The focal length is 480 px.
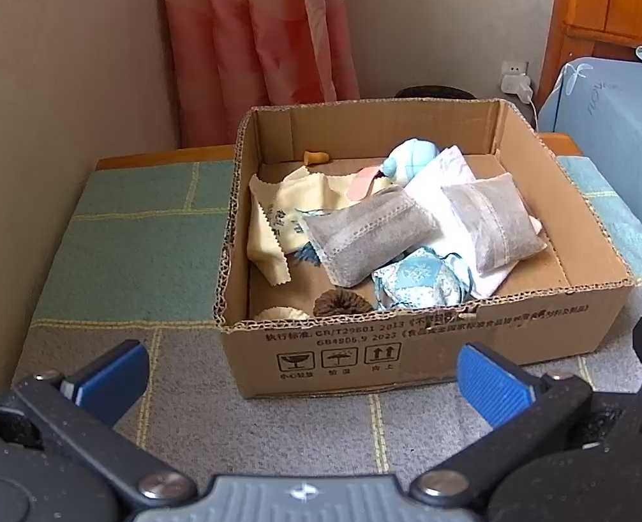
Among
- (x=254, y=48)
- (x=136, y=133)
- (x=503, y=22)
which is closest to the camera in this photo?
(x=136, y=133)

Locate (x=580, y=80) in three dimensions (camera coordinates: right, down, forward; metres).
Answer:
(0.622, -0.416, 0.952)

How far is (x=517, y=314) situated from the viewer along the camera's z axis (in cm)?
24.9

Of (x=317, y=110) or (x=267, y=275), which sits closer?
(x=267, y=275)

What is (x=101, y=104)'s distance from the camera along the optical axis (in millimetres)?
502

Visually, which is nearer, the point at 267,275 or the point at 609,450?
the point at 609,450

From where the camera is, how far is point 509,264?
33.5 centimetres

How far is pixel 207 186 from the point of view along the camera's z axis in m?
0.444

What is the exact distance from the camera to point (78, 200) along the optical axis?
1.472ft

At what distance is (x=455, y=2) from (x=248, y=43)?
2.167ft

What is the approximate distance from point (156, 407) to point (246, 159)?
204 mm

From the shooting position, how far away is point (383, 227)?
0.338 m

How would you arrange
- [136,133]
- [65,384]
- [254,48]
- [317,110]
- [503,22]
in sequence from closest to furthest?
[65,384]
[317,110]
[136,133]
[254,48]
[503,22]

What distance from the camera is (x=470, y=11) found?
43.64 inches

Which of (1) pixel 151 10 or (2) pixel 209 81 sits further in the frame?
(2) pixel 209 81

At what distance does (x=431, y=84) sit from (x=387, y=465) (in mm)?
1203

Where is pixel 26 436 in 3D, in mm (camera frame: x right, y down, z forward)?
(-60, 37, 79)

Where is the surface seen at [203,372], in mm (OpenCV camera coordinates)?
(-78, 74, 305)

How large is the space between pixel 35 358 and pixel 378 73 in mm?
1151

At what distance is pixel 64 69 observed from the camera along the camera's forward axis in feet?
1.326

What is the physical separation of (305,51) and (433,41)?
53.6 cm

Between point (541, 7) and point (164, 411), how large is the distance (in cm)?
134.4

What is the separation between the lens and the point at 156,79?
0.719 m
